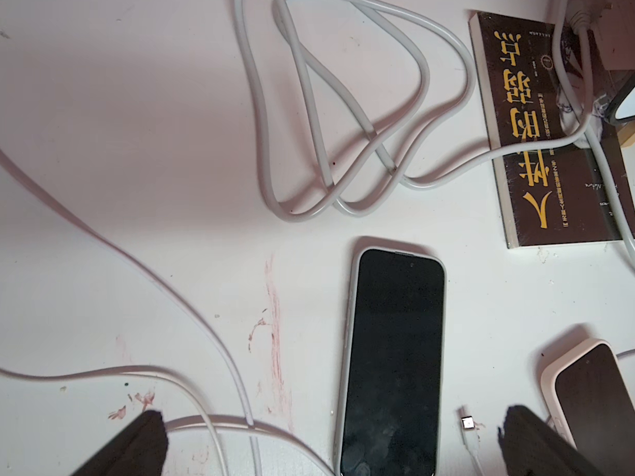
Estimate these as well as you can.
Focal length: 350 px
**lateral delta fingertips to the phone located at x=391, y=383
In centimetres, please. A rough figure will do. Use a full sentence.**
The sideways correction needed to align the end effector with the phone located at x=391, y=383 is 4cm to the right.

**The book located at x=550, y=184 is to the right of the end effector, true?**
Yep.

**tcp to the phone located at x=391, y=383 along the approach axis, how far
In centimetres, please. A rough figure will do. Use a full sentence.**
In the gripper's forward direction, the gap from the tips to the phone located at x=391, y=383 measures 11cm.

**Depth to the book located at x=550, y=184, please. In centimetres, please. A rough figure will do. Use a full sentence.**
The distance between the camera and the book located at x=550, y=184 comes out to 31cm.

